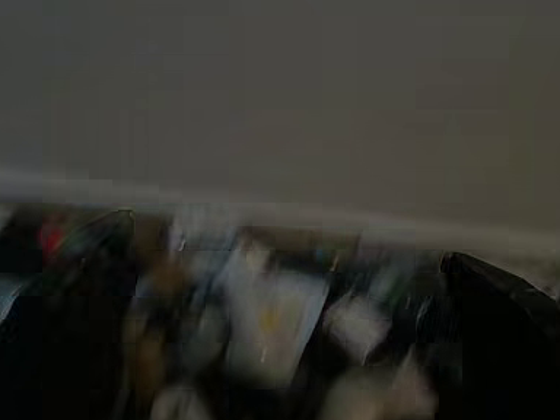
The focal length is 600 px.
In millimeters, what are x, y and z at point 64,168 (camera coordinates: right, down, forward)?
(-295, -57, 792)

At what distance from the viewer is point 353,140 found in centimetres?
70.6

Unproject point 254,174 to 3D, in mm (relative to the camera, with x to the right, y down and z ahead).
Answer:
(-33, -47, 767)

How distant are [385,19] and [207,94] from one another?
0.21 m

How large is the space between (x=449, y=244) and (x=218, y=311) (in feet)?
1.06

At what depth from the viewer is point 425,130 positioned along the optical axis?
683mm

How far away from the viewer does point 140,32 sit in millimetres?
612

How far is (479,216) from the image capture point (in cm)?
78.7

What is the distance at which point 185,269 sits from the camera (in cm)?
82.5

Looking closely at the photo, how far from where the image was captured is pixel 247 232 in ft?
2.73

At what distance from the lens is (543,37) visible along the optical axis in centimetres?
57.5

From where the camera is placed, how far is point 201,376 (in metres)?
0.74

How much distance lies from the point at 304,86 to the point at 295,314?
0.30 m

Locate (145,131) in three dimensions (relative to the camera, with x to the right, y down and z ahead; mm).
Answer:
(-168, -98, 727)

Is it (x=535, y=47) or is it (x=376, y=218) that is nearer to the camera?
(x=535, y=47)

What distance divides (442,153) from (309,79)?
188 millimetres

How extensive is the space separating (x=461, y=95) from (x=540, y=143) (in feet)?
0.39

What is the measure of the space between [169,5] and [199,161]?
8.97 inches

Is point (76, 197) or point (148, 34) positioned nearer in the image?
point (148, 34)

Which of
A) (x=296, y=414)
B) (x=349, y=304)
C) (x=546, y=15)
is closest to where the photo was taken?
(x=546, y=15)

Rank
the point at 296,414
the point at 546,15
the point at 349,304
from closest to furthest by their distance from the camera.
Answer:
the point at 546,15 < the point at 296,414 < the point at 349,304

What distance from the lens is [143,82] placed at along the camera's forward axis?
665mm

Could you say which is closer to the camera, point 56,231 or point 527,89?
point 527,89
